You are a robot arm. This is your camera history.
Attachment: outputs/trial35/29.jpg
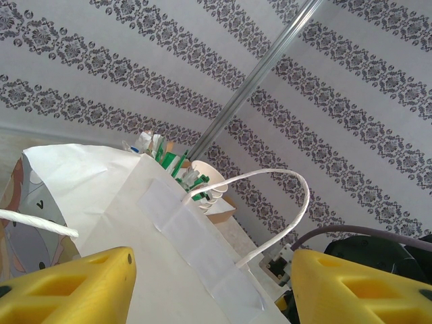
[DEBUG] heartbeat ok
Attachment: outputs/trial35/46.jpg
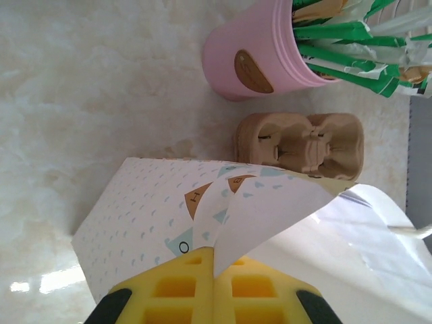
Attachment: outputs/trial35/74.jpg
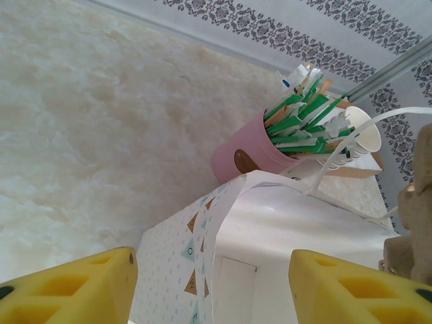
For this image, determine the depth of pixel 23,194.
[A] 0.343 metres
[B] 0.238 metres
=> A
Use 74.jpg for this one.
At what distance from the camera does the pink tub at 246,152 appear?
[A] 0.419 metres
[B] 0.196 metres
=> A
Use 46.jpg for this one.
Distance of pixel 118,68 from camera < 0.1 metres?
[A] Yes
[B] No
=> B
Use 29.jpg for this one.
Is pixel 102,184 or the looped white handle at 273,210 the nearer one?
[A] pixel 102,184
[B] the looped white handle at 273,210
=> A
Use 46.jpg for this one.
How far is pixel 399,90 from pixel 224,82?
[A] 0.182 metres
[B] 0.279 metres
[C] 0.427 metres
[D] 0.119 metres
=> A
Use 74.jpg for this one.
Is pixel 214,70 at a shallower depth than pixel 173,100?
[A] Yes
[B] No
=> B
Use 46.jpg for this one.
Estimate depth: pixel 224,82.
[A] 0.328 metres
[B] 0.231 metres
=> A
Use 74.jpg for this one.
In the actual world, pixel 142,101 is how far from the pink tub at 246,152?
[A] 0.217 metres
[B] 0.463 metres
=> A
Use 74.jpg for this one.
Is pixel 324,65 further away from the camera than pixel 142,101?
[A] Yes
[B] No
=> A
